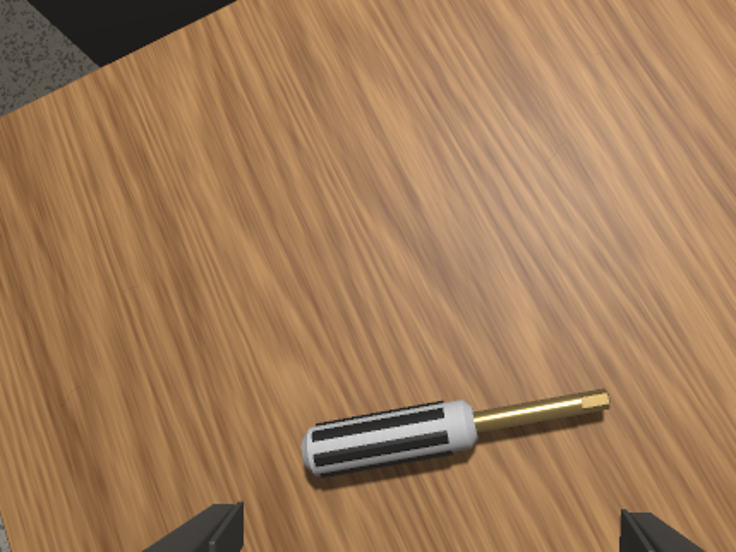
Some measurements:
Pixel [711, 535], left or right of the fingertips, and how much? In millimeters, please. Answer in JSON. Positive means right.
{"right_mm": 98}

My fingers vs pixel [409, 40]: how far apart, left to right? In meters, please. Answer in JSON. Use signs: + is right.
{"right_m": -0.011}

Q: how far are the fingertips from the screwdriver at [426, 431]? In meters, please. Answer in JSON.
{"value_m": 0.100}

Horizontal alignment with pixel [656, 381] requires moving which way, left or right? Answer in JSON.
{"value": "right"}

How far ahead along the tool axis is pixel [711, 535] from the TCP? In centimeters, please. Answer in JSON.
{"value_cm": 9.7}

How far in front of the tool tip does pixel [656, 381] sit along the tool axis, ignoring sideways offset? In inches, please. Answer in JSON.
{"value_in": 4.5}

